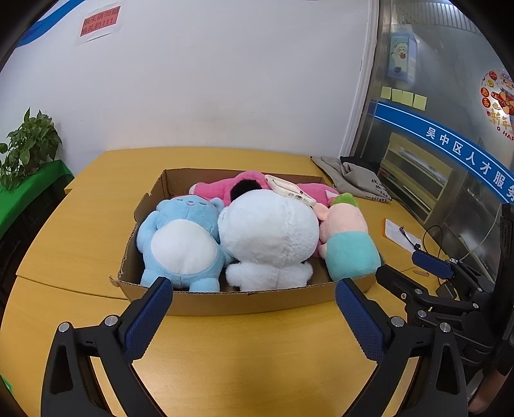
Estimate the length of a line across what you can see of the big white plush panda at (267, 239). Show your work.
Actual size ≈ 15.2 cm
Endpoints: (220, 242), (318, 236)
Size in pixels = sqrt((318 - 220)^2 + (242 - 236)^2) = 98 px
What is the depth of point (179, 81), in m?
0.684
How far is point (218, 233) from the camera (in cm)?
30.7
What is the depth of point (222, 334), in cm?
26.0
